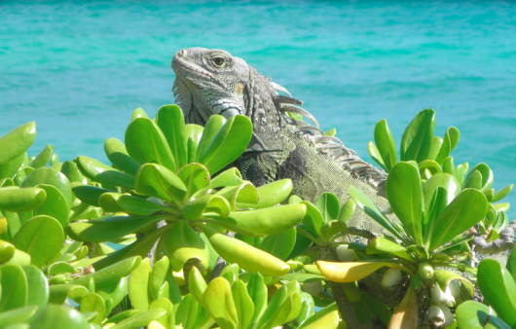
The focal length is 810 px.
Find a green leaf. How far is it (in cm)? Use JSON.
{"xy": [262, 220], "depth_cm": 79.4}
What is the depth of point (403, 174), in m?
0.809
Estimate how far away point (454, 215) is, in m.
0.802
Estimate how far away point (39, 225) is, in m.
0.740
